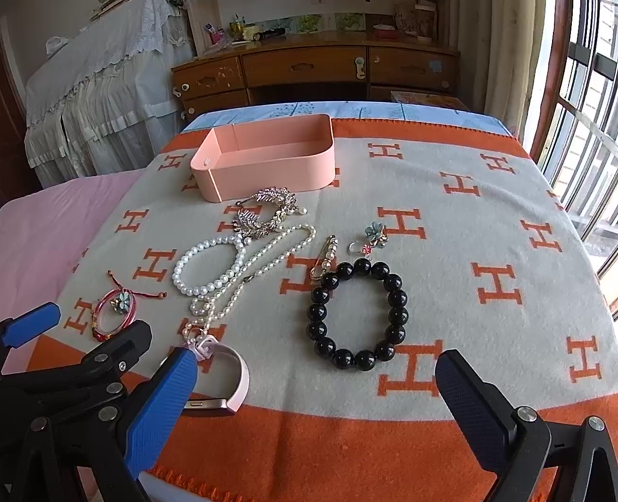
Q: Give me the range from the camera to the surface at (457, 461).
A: 13.2 cm.
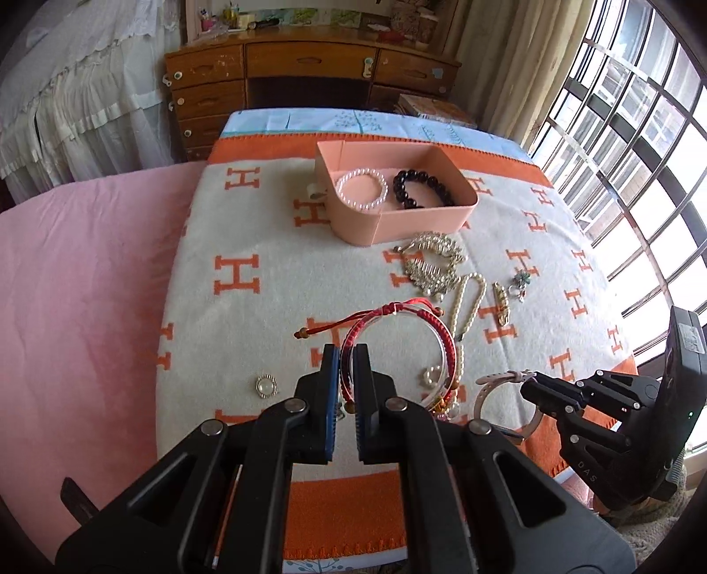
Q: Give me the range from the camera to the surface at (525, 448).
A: 18.5 cm.
